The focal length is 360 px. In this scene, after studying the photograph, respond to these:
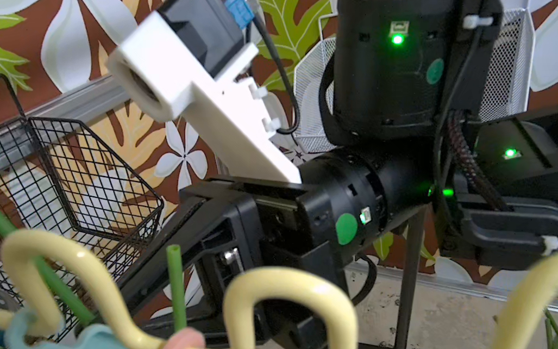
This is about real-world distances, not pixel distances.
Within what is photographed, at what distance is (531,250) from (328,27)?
0.474 metres

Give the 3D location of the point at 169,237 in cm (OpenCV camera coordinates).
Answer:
(-5.0, 2.7, 16.0)

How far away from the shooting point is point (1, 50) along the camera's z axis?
0.363 m

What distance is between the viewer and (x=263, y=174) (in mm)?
169

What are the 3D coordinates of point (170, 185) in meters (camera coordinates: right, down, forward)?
(-0.186, 0.021, 0.618)

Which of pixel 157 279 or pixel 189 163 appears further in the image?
pixel 189 163

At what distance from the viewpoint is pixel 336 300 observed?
8.9 cm

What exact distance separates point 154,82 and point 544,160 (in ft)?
0.576

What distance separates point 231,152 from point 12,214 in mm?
335

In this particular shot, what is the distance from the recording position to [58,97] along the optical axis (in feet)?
1.370

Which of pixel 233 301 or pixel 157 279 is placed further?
pixel 157 279

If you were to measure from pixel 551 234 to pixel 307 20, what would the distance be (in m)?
0.489

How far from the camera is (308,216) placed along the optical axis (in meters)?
0.138

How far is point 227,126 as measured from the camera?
156 mm

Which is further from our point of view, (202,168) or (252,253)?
(202,168)

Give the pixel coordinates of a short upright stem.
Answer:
[175,292]

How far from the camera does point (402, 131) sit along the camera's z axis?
0.182 m

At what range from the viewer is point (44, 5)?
0.406 metres
